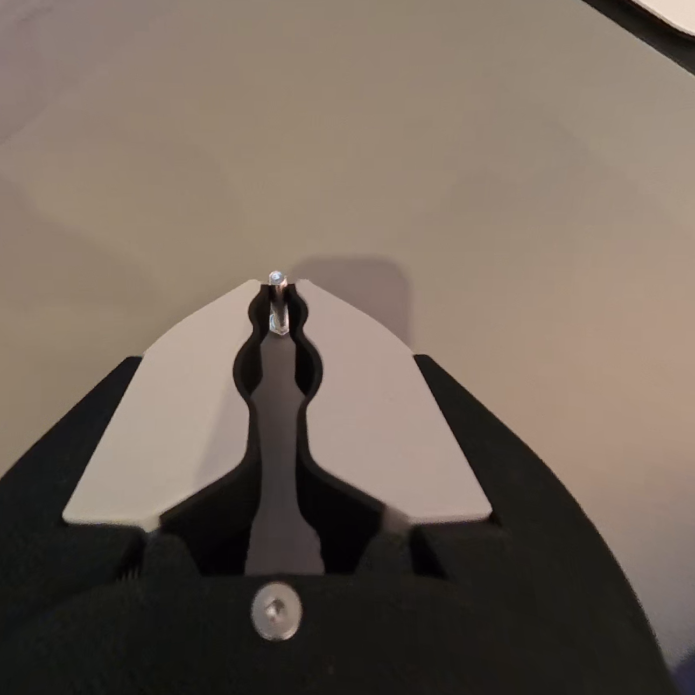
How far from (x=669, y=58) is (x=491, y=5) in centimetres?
7.7

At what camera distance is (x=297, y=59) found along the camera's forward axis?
186 mm

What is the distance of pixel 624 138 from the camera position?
0.187 meters

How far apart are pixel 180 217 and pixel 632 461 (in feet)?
0.627

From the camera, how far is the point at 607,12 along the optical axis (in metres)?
0.197

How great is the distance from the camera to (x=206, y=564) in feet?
0.505

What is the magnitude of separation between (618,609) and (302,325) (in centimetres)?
7.2

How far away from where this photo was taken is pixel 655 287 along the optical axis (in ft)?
0.586

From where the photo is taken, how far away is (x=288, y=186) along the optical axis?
17.7 centimetres

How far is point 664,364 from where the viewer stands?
0.573ft

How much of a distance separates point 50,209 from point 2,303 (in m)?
0.046

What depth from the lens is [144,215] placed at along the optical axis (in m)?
0.172

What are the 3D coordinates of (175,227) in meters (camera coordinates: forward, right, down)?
(0.172, -0.075, -0.052)

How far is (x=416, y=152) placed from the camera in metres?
0.182

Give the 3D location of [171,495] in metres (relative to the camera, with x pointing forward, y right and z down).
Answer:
(0.066, -0.028, 0.023)

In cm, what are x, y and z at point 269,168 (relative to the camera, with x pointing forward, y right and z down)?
(17.8, -3.6, -7.8)
